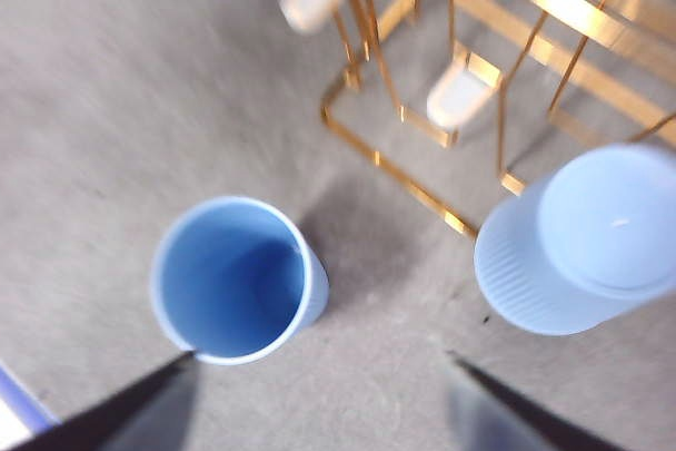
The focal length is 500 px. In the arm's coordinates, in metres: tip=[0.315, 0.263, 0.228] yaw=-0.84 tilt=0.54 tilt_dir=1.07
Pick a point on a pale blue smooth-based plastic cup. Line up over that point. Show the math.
Pale blue smooth-based plastic cup: pixel (239, 281)
Spot straight below the gripper: (391, 354)
Offset right in the image ~ -0.100 m
Offset up in the image ~ 0.047 m
Image right, in the arm's axes = (cos(yaw), sin(yaw)) = (cos(-0.84), sin(-0.84)) = (0.667, -0.745)
Image up, in the arm's axes = (-sin(yaw), cos(yaw)) = (0.745, 0.667)
Move = offset right * image right + offset up * image up = -0.100 * (0.667, -0.745) + 0.047 * (0.745, 0.667) = (-0.032, 0.106) m
Goal = tip + move = (0.315, 0.263) + (-0.032, 0.106) = (0.283, 0.369) m
Length of the move = sqrt((-0.032)**2 + 0.106**2) = 0.111 m
Lined up before the move (within 0.02 m)? 0.111 >= 0.02, so no
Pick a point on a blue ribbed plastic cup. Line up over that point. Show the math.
Blue ribbed plastic cup: pixel (573, 253)
Spot straight below the gripper: (391, 354)
Offset right in the image ~ 0.075 m
Offset up in the image ~ 0.043 m
Image right, in the arm's axes = (cos(yaw), sin(yaw)) = (cos(-0.84), sin(-0.84)) = (0.667, -0.745)
Image up, in the arm's axes = (-sin(yaw), cos(yaw)) = (0.745, 0.667)
Move = offset right * image right + offset up * image up = 0.075 * (0.667, -0.745) + 0.043 * (0.745, 0.667) = (0.082, -0.027) m
Goal = tip + move = (0.315, 0.263) + (0.082, -0.027) = (0.397, 0.236) m
Length of the move = sqrt(0.082**2 + (-0.027)**2) = 0.086 m
Lined up before the move (within 0.02 m)? 0.086 >= 0.02, so no
